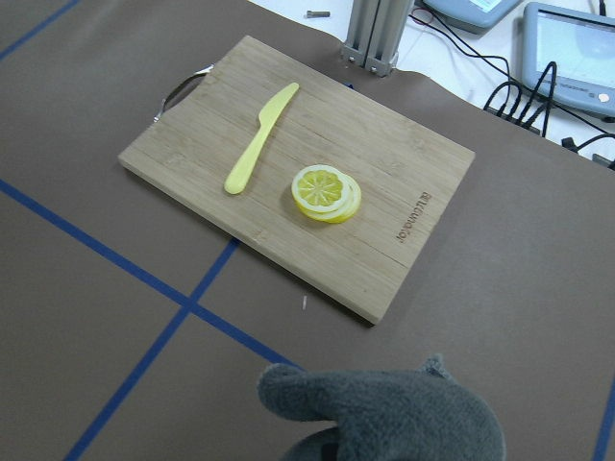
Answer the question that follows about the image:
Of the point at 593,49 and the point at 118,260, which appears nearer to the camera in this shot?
the point at 118,260

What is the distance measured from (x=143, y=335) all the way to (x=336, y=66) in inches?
15.86

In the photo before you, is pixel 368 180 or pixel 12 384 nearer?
pixel 12 384

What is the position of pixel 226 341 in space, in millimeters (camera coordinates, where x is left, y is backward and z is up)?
(77, -418, -106)

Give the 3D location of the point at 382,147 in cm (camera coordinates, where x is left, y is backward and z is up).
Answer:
(-8.6, -51.4, 9.4)

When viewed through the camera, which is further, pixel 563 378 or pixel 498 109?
pixel 498 109

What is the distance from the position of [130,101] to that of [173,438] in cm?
38.3

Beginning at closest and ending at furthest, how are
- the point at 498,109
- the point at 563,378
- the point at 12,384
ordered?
the point at 12,384
the point at 563,378
the point at 498,109

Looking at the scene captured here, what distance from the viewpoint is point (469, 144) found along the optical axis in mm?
543

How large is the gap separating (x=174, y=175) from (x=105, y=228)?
89 millimetres

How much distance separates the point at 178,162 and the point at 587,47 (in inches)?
28.29

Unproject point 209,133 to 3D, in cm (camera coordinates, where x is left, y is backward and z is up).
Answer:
(11.2, -50.5, 10.9)

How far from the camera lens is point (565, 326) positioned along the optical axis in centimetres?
44.7

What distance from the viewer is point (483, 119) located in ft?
1.848

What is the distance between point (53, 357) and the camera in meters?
0.401

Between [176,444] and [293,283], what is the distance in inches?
6.91

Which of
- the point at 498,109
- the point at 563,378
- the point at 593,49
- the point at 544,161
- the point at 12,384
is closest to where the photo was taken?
the point at 12,384

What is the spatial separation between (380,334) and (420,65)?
510 mm

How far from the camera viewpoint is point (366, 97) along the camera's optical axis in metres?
0.548

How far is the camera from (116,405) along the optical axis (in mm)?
386

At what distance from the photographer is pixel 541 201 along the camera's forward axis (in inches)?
20.22

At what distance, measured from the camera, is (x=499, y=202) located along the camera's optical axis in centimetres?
50.9

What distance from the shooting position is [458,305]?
44.9cm
